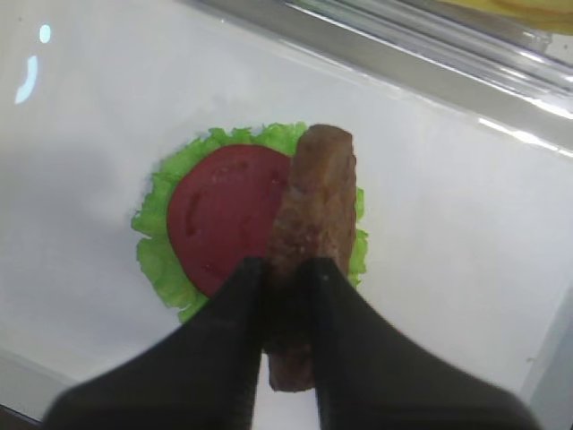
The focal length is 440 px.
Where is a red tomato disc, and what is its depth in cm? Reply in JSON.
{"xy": [224, 205], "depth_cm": 21.9}
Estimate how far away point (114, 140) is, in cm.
24.7
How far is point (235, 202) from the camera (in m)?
0.219
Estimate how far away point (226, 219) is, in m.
0.220
